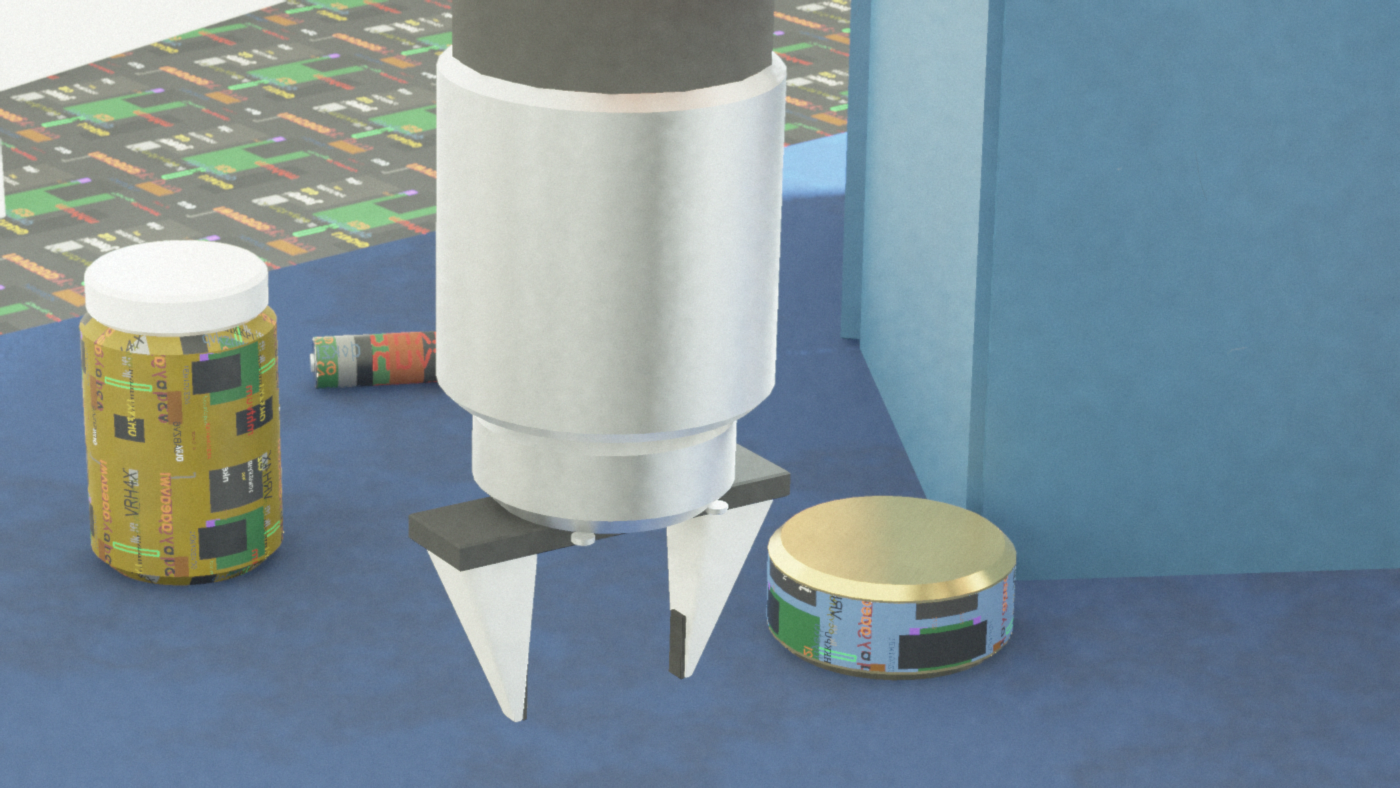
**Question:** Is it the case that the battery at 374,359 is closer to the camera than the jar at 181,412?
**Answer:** no

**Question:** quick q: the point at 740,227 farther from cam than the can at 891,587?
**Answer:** no

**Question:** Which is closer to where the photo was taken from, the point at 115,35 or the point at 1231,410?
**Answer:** the point at 1231,410

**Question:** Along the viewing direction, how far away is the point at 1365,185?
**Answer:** ~1.20 meters

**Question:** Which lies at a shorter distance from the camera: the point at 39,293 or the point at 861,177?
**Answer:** the point at 861,177

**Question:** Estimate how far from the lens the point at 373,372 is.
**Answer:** ~1.41 meters

